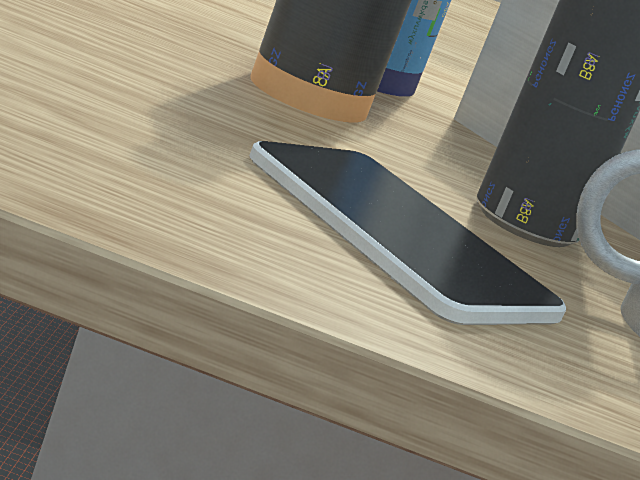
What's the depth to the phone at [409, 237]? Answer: around 52.5 centimetres
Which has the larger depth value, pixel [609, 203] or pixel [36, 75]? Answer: pixel [609, 203]
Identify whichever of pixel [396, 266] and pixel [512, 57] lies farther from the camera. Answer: pixel [512, 57]
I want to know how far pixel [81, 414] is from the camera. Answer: around 147.4 centimetres
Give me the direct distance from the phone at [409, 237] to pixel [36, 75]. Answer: around 18.1 centimetres
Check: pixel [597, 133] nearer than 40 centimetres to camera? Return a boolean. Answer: false
